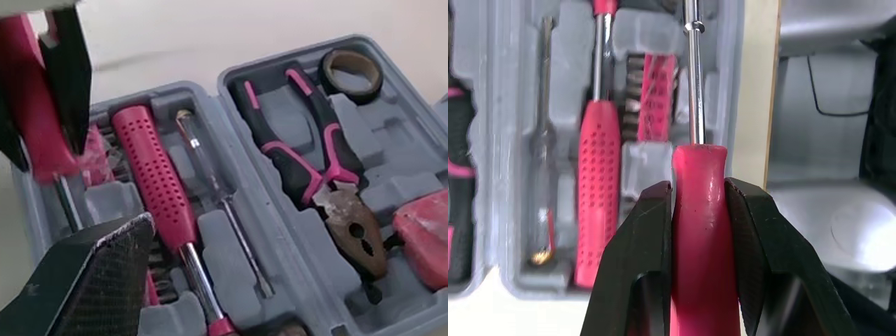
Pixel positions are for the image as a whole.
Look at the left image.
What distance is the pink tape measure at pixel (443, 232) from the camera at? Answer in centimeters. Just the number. 24.4
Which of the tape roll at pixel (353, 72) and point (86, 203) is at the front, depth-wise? point (86, 203)
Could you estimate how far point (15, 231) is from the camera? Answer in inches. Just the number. 10.9
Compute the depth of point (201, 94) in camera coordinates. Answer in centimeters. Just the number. 31.0
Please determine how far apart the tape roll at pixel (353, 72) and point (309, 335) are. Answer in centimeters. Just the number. 19.0
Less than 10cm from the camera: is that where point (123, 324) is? Yep
